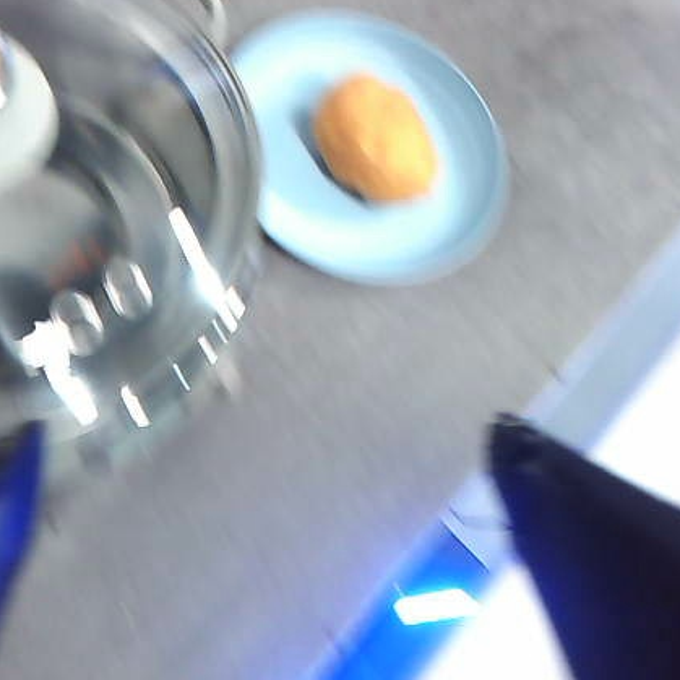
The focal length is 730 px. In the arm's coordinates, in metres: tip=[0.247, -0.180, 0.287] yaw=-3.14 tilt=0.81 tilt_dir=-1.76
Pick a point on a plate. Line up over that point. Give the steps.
Plate: at (453, 210)
Spot straight below the gripper: (163, 564)
Error right in the image ≈ 0.182 m
Error up in the image ≈ 0.227 m
Image right, in the arm's axes = (cos(yaw), sin(yaw)) = (cos(-3.14), sin(-3.14)) = (-1.000, -0.002)
Image up, in the arm's axes = (-sin(yaw), cos(yaw)) = (0.002, -1.000)
Move = error right × image right + error up × image up = 0.182 × (-1.000, -0.002) + 0.227 × (0.002, -1.000) = (-0.182, -0.227) m
Goal = tip + move = (0.247, -0.180) + (-0.182, -0.227) = (0.065, -0.407) m
Length of the move = √((-0.182)² + (-0.227)²) = 0.291 m
Lined up already (within 0.02 m)? 0.291 ≥ 0.02, so no
